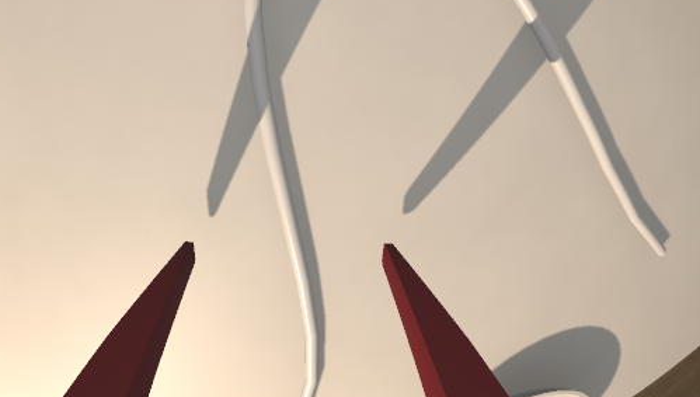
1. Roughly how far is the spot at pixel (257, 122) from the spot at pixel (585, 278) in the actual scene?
Approx. 18.6 cm
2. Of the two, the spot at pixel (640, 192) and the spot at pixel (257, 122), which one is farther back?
The spot at pixel (640, 192)
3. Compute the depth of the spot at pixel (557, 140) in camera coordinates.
Approx. 17.0 cm
